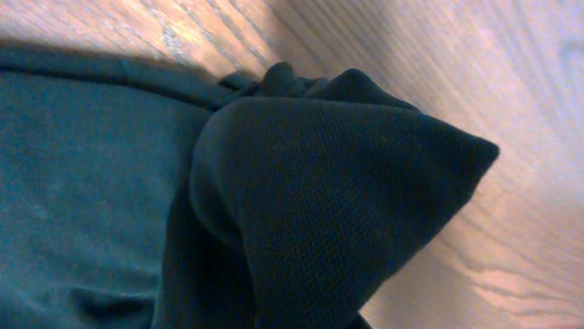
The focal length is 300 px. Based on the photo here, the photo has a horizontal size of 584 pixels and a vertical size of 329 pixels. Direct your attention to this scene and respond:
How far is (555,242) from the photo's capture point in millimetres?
352

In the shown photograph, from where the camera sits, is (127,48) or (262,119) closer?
(262,119)

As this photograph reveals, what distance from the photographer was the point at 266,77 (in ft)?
0.59

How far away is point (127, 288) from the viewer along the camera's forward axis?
16.2cm

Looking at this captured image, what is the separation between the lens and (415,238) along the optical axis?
70mm

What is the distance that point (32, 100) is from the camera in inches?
5.45

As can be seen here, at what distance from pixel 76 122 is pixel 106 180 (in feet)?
0.10

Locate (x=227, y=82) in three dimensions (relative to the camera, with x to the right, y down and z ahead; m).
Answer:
(-0.036, -0.048, 0.176)

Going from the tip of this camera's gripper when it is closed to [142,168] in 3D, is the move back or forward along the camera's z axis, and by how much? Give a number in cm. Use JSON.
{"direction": "forward", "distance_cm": 6.0}

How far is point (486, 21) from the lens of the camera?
0.838ft

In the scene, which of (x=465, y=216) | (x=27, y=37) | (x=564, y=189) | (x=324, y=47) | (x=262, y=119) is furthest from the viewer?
(x=564, y=189)

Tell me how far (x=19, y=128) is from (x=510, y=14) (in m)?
0.37

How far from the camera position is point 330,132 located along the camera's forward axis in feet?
0.25

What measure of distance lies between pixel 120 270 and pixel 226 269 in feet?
0.30

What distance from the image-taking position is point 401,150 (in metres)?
0.07

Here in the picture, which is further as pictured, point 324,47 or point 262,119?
point 324,47

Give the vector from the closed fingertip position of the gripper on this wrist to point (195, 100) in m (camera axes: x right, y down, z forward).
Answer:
(-0.052, -0.070, 0.071)

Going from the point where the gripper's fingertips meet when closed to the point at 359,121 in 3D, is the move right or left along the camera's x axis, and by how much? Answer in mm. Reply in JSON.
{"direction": "right", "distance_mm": 19}

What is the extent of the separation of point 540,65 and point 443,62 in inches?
5.32

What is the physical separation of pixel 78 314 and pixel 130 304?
2.5 cm

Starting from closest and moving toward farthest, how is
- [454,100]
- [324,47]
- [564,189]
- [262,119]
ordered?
[262,119]
[324,47]
[454,100]
[564,189]

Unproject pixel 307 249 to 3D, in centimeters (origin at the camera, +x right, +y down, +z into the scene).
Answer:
(0.4, 1.8, 6.3)

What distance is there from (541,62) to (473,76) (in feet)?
0.33

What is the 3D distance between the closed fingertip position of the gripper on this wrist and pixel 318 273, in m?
0.04

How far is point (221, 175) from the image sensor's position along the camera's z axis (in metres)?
0.09

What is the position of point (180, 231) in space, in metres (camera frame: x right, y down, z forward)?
(-0.040, 0.025, 0.110)

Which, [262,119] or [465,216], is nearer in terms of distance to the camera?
[262,119]
